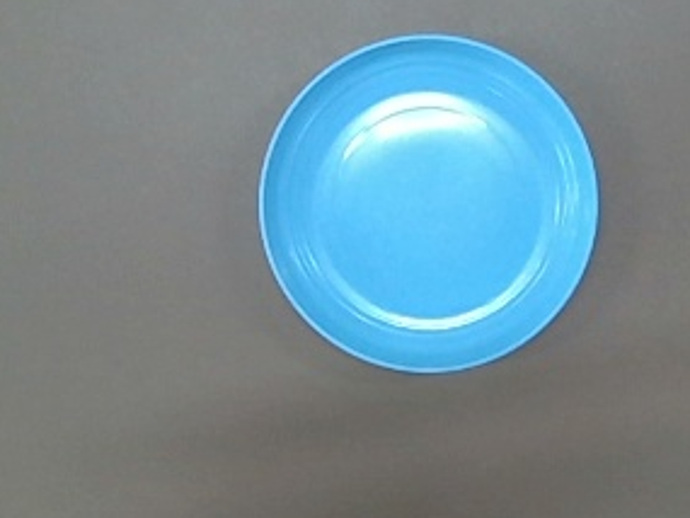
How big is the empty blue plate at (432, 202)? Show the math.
Actual size ≈ 19.7 cm
Edge pixels: (260, 204), (599, 204)
Apparent size = 599 - 260 = 339 px
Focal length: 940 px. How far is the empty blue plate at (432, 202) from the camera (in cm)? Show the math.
Depth = focal length × actual size / apparent size = 940 × 19.7 / 339 = 54.6 cm
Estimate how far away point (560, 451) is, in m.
0.588
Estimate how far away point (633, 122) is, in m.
0.567
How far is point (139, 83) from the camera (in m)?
0.562
